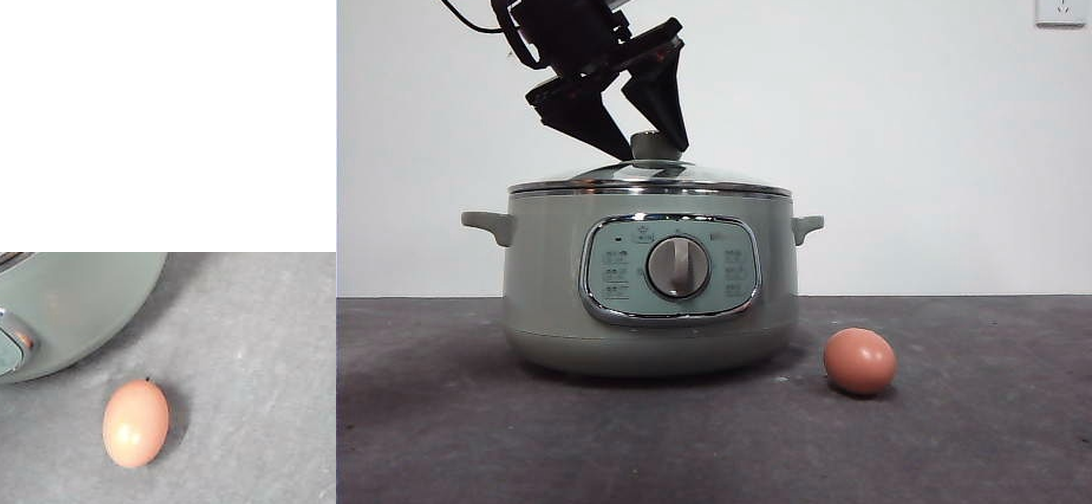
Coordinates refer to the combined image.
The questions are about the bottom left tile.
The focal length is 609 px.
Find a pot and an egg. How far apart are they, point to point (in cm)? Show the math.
Pot: at (95, 275), depth ~ 38.0 cm
Egg: at (136, 424), depth ~ 38.5 cm
Difference in the image plane ~ 9.7 cm
Depth difference = 38.5 - 38.0 = 0.5 cm
Straight-line distance = sqrt(difference in the image plane**2 + depth difference**2) = sqrt(9.7**2 + 0.5**2) = 9.7 cm
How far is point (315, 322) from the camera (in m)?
0.43
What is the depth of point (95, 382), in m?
0.45
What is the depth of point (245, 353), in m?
0.43
